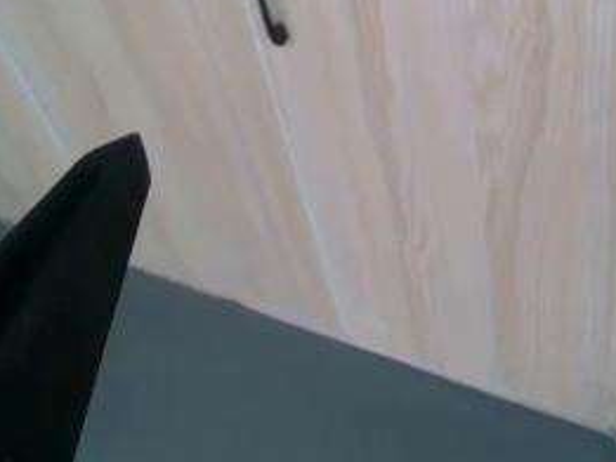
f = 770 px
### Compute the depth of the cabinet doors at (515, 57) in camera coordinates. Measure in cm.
58.3 centimeters

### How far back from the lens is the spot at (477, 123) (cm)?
65.2 centimeters

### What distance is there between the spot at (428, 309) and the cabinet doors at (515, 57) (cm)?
38.2 centimeters

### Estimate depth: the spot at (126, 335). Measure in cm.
119.0 centimeters

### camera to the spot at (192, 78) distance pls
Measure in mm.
798 millimeters

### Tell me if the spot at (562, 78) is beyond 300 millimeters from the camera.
Yes

